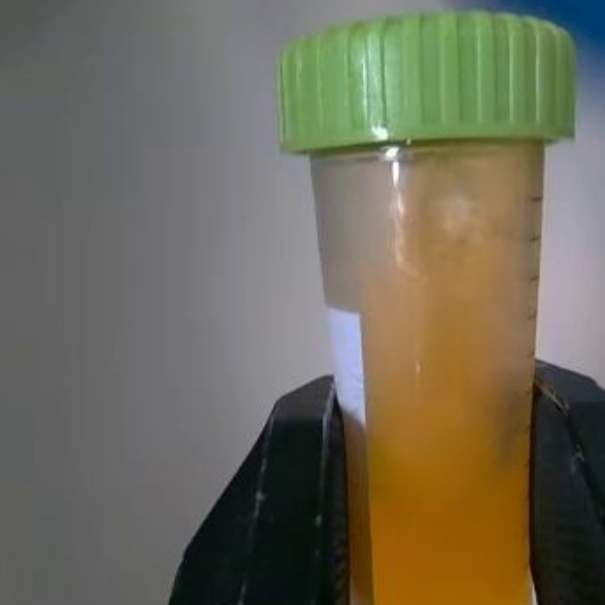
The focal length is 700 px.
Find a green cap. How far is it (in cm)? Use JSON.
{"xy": [471, 73], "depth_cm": 6.7}
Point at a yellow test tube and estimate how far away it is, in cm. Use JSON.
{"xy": [425, 115], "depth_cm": 6.8}
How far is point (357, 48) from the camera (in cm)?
6.8
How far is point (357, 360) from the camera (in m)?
0.078
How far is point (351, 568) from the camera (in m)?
0.085
